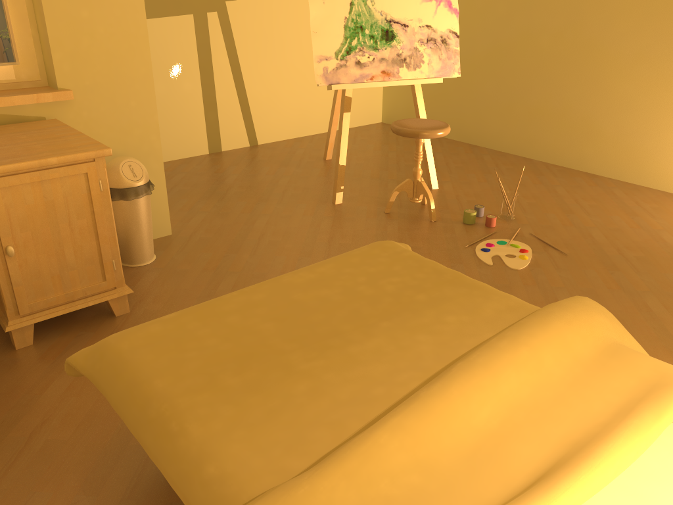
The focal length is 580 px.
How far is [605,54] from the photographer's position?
4125 millimetres

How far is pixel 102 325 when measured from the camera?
7.89ft

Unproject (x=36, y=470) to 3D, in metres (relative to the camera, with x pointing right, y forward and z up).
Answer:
(-0.87, 1.69, -0.63)

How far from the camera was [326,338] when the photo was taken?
61.6 inches

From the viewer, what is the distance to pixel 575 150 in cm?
448

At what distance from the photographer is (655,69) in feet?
12.8

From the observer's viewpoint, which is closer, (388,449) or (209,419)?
(388,449)

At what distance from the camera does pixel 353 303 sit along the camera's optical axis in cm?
174

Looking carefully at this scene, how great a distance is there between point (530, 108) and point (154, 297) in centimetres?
342

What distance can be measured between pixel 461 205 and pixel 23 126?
2.51m

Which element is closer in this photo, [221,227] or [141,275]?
[141,275]

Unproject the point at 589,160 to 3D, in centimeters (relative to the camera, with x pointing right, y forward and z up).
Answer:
(192, 442, 70)

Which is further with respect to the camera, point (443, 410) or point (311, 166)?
point (311, 166)

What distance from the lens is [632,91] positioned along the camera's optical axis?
160 inches

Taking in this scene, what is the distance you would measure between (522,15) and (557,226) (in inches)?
78.9

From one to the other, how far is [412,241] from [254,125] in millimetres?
2379

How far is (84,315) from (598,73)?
12.3 ft

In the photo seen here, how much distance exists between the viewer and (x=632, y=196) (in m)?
3.95

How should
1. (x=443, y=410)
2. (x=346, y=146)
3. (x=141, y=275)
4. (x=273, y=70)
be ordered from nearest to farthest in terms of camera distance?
(x=443, y=410)
(x=141, y=275)
(x=346, y=146)
(x=273, y=70)

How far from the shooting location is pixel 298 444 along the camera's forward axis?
47.4 inches

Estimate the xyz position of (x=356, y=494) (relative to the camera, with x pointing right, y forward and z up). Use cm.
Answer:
(4, 106, -44)

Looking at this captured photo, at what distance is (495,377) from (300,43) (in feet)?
14.2

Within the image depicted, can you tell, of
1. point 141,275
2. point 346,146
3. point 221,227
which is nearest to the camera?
point 141,275
